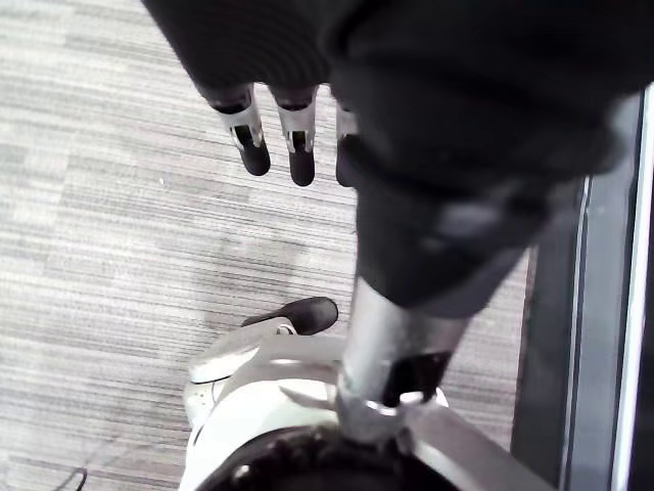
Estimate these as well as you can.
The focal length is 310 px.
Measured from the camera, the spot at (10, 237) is 55.7 cm away.
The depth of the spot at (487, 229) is 6.1 cm.
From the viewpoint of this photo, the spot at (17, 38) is 58.4 cm away.
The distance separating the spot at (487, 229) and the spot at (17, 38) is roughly 93.3 cm.
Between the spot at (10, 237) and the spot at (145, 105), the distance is 34.3 cm.
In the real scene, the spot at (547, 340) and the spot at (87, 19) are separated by 105.6 cm, point to point.
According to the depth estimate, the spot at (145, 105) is 59.7 cm from the camera.
